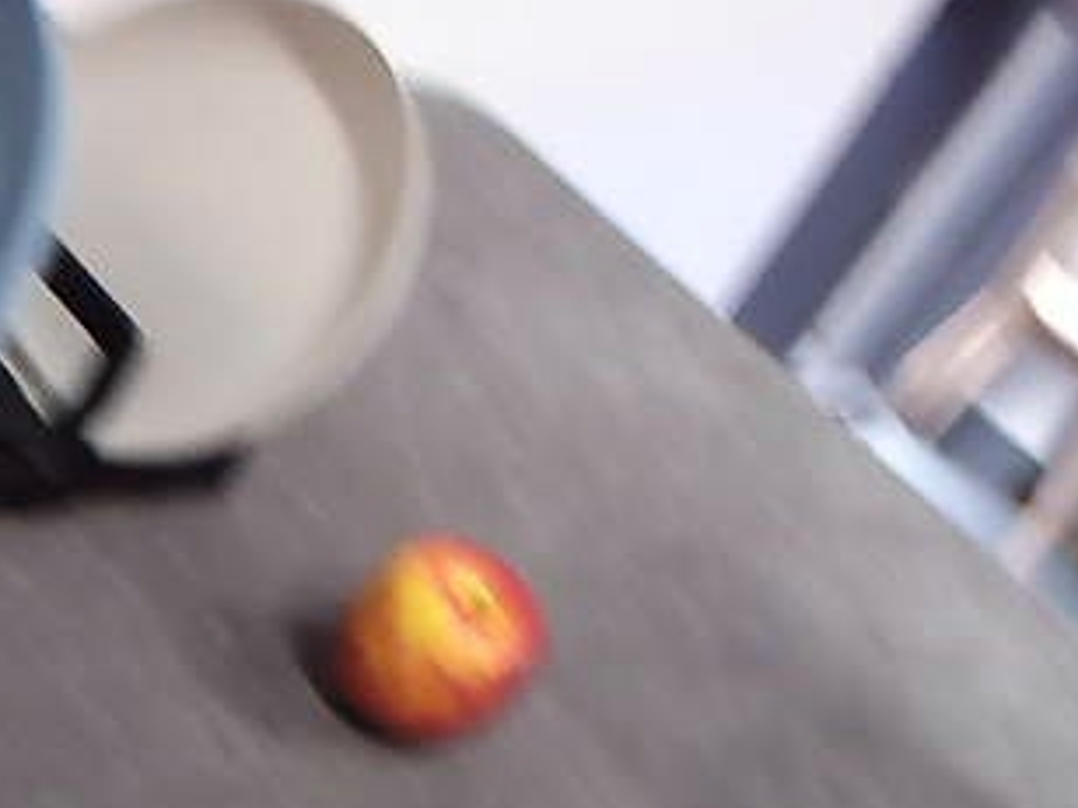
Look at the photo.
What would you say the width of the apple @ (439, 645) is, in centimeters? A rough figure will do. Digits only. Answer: 7
